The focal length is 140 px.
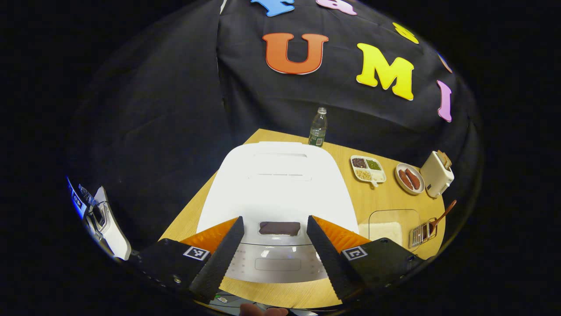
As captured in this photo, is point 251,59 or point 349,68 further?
point 251,59

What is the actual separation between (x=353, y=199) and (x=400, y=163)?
1.432ft

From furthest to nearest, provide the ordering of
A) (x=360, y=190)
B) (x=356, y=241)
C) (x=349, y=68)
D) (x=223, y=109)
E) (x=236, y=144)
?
(x=236, y=144) → (x=223, y=109) → (x=349, y=68) → (x=360, y=190) → (x=356, y=241)

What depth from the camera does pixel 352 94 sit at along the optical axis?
50.9 centimetres

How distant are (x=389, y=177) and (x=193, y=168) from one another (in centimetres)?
94.6

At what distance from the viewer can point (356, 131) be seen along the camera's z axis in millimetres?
608

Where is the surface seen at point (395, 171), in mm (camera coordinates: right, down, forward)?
(481, 55, 433)

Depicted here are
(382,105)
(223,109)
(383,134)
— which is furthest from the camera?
(223,109)

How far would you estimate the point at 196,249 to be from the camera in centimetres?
6.5

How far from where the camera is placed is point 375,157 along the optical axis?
1.774 ft

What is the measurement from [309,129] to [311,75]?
302 mm

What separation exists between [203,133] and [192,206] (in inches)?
18.42

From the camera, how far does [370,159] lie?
50.6 centimetres

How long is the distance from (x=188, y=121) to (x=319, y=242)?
28.06 inches

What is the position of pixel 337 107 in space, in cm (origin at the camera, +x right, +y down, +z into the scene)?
(26.5, -27.4, 56.8)

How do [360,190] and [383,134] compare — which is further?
[383,134]

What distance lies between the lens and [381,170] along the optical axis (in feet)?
1.456

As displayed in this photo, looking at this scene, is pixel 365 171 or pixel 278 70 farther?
pixel 278 70

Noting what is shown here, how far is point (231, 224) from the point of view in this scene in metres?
0.123

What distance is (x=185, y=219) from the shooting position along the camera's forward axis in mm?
292

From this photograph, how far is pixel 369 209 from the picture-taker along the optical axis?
0.326 meters

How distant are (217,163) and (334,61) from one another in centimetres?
89.1

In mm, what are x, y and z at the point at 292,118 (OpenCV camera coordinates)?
(64, -232, 664)
